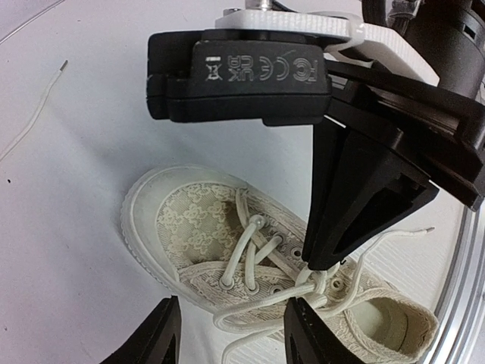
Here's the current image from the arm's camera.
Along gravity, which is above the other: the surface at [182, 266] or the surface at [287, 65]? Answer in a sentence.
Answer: The one that's higher is the surface at [287, 65].
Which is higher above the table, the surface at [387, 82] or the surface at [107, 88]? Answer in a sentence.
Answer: Of the surface at [387, 82] and the surface at [107, 88], the surface at [387, 82] is higher.
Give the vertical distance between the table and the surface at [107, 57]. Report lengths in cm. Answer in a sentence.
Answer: Relative to the table, the height of the surface at [107, 57] is 0.0 cm.
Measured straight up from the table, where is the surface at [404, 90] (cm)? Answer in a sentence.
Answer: Measured up from the table, the surface at [404, 90] is at 16.0 cm.
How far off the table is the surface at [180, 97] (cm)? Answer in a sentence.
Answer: Measured up from the table, the surface at [180, 97] is at 16.3 cm.
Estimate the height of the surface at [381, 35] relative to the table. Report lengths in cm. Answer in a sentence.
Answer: Relative to the table, the height of the surface at [381, 35] is 17.3 cm.
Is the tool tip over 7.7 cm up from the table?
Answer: Yes.
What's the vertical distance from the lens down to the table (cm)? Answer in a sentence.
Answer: The lens's height over the table is 20.9 cm.
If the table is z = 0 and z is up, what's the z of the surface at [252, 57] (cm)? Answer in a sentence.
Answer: Measured up from the table, the surface at [252, 57] is at 16.9 cm.
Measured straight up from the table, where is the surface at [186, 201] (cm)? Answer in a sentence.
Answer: The surface at [186, 201] is 4.7 cm above the table.
